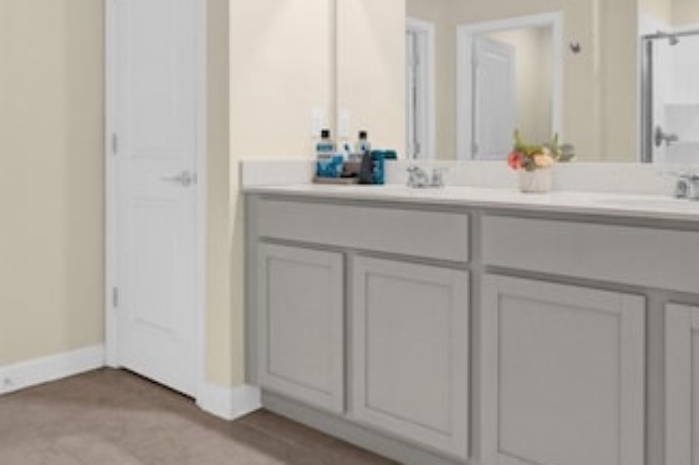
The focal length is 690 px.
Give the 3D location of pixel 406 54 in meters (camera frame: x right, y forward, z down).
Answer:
(0.23, 2.86, -0.75)

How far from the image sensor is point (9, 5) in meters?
2.83

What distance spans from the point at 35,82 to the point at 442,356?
216 centimetres

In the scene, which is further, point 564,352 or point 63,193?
point 63,193

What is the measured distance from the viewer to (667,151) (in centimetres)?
232

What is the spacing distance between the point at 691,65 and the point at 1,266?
2.79 m

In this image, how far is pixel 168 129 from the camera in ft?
9.76

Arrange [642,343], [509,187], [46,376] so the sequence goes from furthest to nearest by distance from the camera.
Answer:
[46,376] > [509,187] > [642,343]

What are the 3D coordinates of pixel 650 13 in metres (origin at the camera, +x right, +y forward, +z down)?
(0.97, 2.31, -0.72)

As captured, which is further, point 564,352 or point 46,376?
point 46,376

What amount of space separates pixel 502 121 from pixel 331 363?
1.11m

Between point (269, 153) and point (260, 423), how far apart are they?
1.08 metres

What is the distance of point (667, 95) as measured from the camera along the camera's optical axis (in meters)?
2.28

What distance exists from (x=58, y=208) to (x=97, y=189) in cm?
22

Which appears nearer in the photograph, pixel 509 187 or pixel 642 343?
pixel 642 343

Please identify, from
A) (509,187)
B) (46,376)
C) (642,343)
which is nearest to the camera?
(642,343)

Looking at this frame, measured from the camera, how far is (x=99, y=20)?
126 inches

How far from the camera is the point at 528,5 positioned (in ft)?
8.41

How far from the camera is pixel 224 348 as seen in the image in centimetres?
284

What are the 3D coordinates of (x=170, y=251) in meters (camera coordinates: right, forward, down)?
(-0.80, 3.04, 0.08)

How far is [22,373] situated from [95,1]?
1788 mm

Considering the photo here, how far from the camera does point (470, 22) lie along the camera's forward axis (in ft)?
8.94

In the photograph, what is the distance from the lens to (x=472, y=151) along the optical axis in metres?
2.77
